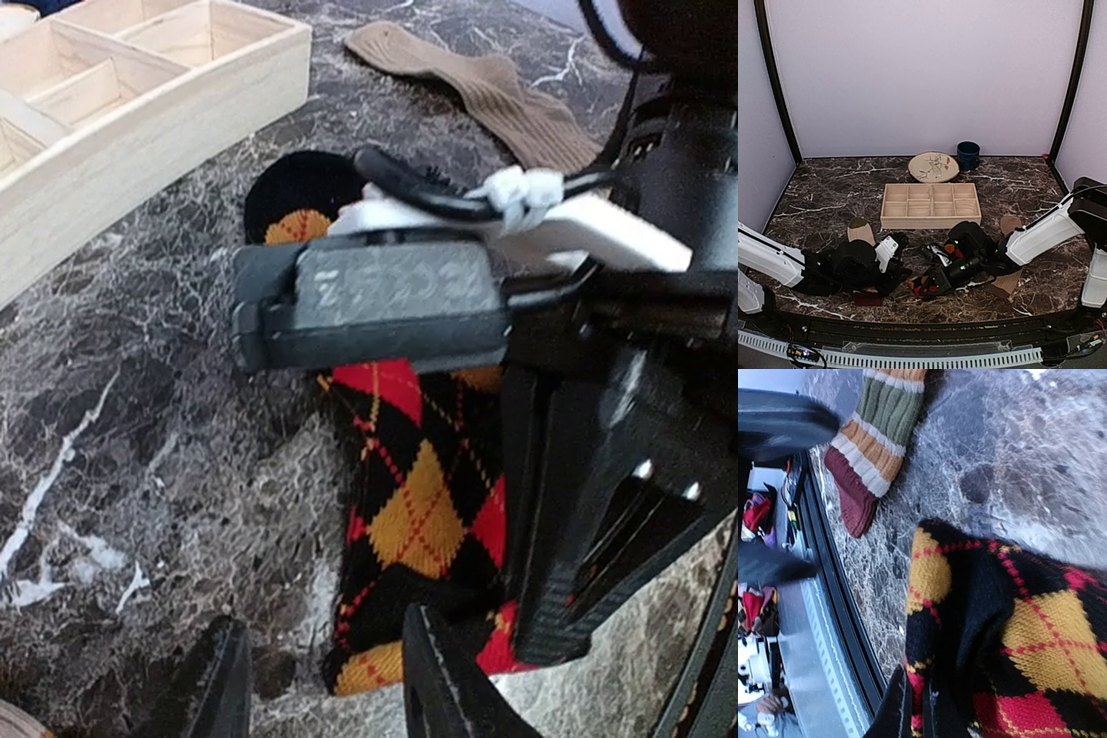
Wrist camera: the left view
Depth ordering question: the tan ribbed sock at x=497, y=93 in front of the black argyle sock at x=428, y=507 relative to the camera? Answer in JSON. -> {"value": false}
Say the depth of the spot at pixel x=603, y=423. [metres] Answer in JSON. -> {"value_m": 0.102}
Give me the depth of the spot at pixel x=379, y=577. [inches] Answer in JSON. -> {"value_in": 6.2}
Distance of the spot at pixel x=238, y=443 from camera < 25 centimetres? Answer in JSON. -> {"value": true}
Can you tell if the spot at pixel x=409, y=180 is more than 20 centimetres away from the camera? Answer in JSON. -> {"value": false}
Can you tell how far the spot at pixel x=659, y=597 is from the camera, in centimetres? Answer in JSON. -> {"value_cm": 17.1}
